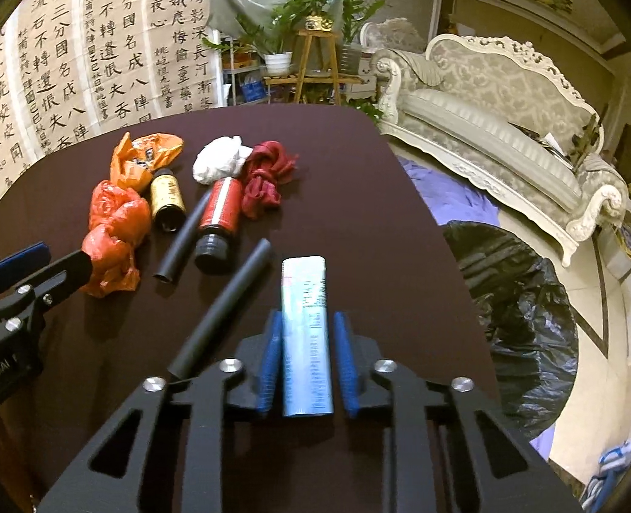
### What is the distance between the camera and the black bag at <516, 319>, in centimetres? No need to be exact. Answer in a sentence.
The black bag at <516, 319> has a depth from the camera of 28 centimetres.

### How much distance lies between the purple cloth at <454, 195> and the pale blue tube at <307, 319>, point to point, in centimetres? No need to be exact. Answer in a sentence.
The distance from the purple cloth at <454, 195> to the pale blue tube at <307, 319> is 147 centimetres.

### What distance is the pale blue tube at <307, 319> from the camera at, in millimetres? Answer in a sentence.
The pale blue tube at <307, 319> appears at a camera distance of 119 millimetres.

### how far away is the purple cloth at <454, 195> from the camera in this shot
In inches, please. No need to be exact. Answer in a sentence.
Looking through the camera, the purple cloth at <454, 195> is about 51 inches away.

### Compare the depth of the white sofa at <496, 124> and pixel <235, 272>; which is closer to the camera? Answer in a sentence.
Measured from the camera, the closer of the white sofa at <496, 124> and pixel <235, 272> is pixel <235, 272>.

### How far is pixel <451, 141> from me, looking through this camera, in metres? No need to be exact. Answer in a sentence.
The camera sees pixel <451, 141> at a depth of 1.26 metres.

